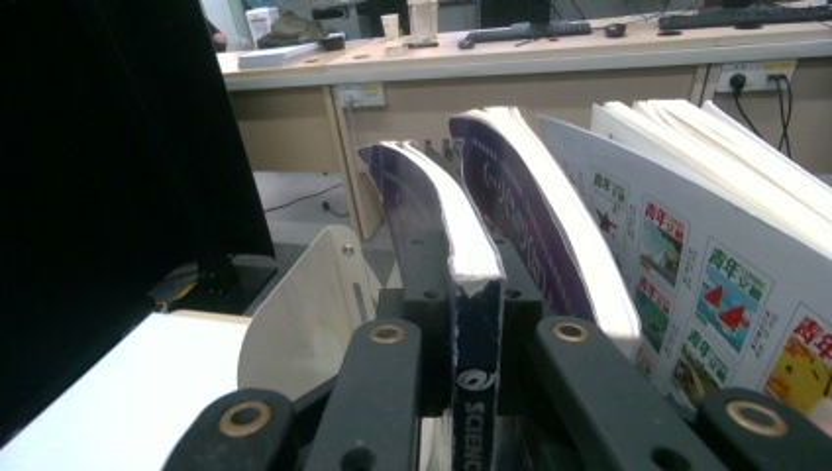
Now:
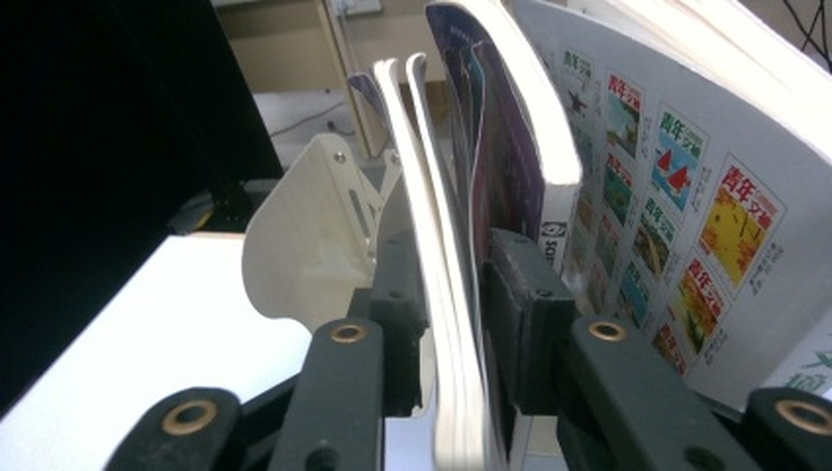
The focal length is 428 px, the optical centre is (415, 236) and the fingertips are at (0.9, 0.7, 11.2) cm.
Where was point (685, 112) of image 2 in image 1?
[741, 252]
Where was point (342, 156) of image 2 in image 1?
[350, 248]
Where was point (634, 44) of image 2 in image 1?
[679, 178]
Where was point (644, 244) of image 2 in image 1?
[687, 377]
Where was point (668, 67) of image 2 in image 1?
[719, 206]
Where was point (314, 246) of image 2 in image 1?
[310, 335]
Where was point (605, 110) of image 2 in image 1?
[639, 234]
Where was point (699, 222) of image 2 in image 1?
[763, 368]
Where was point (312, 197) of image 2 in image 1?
[316, 287]
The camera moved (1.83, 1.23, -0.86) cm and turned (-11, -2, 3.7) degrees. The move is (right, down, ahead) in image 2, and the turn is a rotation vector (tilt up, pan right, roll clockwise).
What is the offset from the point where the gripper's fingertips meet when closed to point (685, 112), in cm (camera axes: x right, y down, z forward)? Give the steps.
Match in image 1: (741, 252)
Lens distortion: small
Corrected for the turn = (741, 252) rotated by (11, 2, -3.7) degrees = (769, 146)
Shift in x = 769 - 685 = 84 px
Pixels from centre = 769 - 415 = 354 px
Depth = (focal length * move right - pixels from centre * move ahead) / shift = (428 * 1.83 - 354 * (-0.86)) / 84 = (783.24 - (-304.44)) / 84 = 1087.68 / 84 = 12.9 cm
Right of the camera = (x - centre x) * depth / focal length = (685 - 415) * 12.9 / 428 = 8.1 cm
Down from the camera = (y - centre y) * depth / focal length = (112 - 236) * 12.9 / 428 = -3.7 cm
From the fingertips = (right, down, depth) - fingertips = (8.1, -3.7, 12.9) - (0.9, 0.7, 11.2) = (7.2, -4.4, 1.7) cm
If I closed now, would that point be between the fingertips? no
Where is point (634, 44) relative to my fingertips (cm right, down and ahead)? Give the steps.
Match in image 1: (679, 178)
Lens distortion: small
Corrected for the turn = (679, 178) rotated by (11, 2, -3.7) degrees = (707, 69)
Shift in x = 707 - 634 = 73 px
Pixels from centre = 707 - 415 = 292 px
Depth = (focal length * move right - pixels from centre * move ahead) / shift = (428 * 1.83 - 292 * (-0.86)) / 73 = (783.24 - (-251.12)) / 73 = 1034.36 / 73 = 14.2 cm
Right of the camera = (x - centre x) * depth / focal length = (634 - 415) * 14.2 / 428 = 7.3 cm
Down from the camera = (y - centre y) * depth / focal length = (44 - 236) * 14.2 / 428 = -6.4 cm
From the fingertips = (right, down, depth) - fingertips = (7.3, -6.4, 14.2) - (0.9, 0.7, 11.2) = (6.4, -7.1, 3.0) cm
If I closed now, would that point be between the fingertips? no
